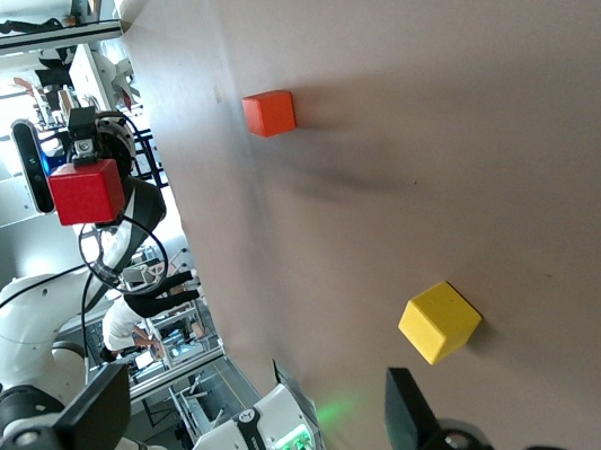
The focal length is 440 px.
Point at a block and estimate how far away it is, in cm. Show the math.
Pixel: (440, 320)
Opposite edges: (413, 343), (463, 298)
Span in pixels = √((463 - 413)² + (343 - 298)²) = 67 px
Actual span ≈ 6.4 cm
Depth = focal length · actual span / span in pixels = 440 · 6.4 / 67 = 42.0 cm
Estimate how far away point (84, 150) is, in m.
0.530
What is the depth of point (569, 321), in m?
0.323
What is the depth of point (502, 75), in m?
0.303
